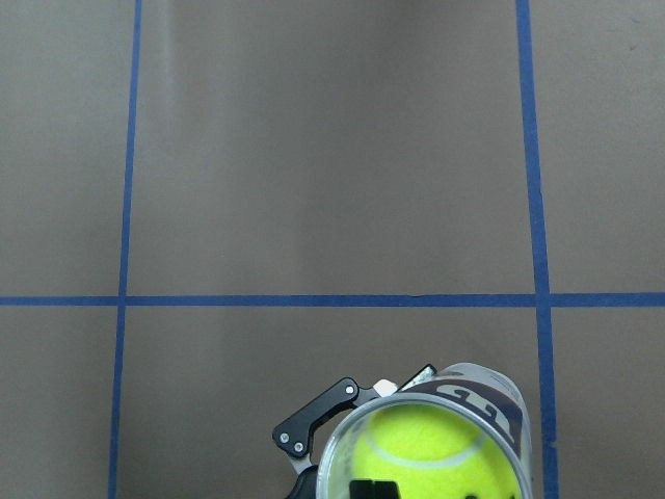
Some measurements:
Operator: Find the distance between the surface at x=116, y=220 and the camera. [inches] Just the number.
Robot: 20.2
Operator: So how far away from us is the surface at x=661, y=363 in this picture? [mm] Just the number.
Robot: 326
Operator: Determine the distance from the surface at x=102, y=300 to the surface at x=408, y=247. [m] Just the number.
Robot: 0.331
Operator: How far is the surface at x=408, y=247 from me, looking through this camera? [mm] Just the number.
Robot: 398
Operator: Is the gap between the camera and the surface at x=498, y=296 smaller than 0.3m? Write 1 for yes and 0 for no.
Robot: 0
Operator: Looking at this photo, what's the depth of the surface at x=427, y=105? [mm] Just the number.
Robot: 406
